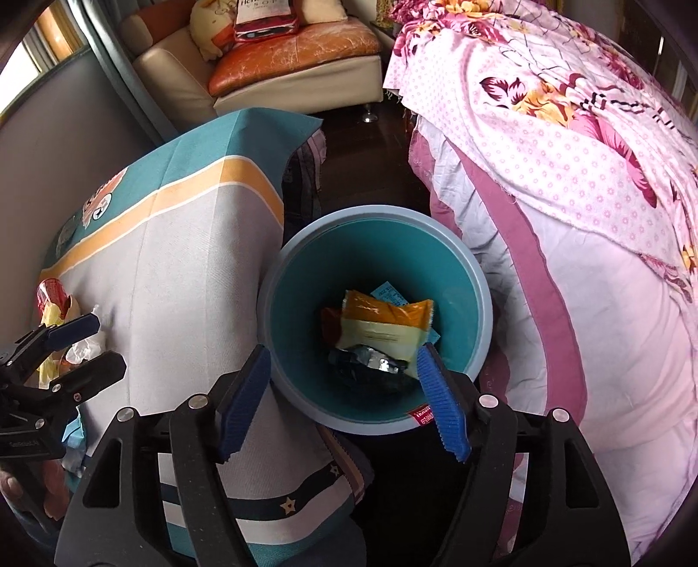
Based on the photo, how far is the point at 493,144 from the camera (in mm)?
234

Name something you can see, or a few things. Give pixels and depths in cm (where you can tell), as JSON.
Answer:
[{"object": "orange cushion", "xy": [296, 39]}, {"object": "cloth-covered table", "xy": [183, 271], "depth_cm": 23.1}, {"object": "round teal bin", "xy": [475, 300], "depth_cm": 24.8}]

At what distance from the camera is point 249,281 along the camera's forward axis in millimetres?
237

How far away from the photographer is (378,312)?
0.357 meters

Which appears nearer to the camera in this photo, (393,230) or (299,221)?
(393,230)

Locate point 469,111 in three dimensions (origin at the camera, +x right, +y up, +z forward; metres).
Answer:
(0.146, 0.200, 0.244)

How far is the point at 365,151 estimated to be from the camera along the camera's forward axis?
0.994 meters

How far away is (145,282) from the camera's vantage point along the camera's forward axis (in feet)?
0.777

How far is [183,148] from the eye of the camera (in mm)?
332

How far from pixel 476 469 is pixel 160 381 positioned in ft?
0.819

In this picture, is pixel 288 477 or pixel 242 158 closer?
pixel 288 477

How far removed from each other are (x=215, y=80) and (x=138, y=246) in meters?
0.838

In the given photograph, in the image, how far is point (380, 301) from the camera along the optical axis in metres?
0.365

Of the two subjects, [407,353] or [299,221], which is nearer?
[407,353]

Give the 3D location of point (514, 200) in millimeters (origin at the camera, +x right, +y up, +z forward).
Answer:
(188, 90, 247)

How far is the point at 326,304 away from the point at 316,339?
56 mm

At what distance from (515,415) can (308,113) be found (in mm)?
1087

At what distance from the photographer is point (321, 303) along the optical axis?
1.270 feet
